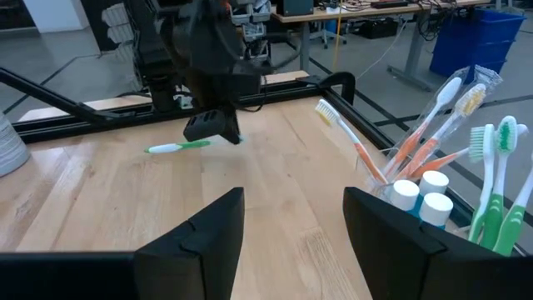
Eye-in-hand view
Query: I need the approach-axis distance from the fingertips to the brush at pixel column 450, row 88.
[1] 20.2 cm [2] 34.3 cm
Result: [1]
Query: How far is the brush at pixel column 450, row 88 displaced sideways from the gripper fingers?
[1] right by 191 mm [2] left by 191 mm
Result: [1]
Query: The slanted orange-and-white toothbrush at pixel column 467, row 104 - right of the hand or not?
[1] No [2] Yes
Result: [2]
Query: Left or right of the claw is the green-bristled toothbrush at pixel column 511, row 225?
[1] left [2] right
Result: [2]
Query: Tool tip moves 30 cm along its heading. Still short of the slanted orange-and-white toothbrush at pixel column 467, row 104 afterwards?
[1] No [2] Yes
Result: [1]
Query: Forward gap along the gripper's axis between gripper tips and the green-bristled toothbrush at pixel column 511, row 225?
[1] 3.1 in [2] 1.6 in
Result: [1]
